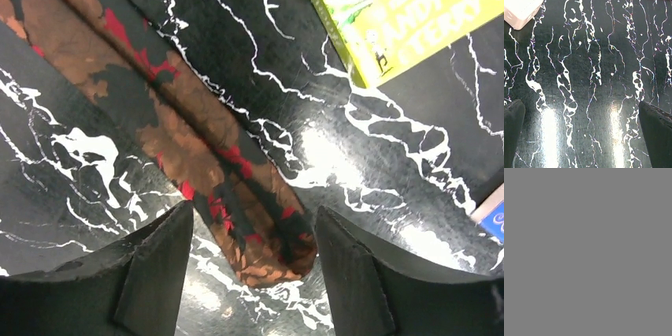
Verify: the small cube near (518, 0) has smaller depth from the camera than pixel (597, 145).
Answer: Yes
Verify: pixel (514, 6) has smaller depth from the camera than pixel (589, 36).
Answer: Yes
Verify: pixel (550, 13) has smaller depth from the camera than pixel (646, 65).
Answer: Yes
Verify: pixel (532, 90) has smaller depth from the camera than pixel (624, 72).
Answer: Yes
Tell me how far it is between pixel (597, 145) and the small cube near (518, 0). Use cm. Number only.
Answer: 28.0
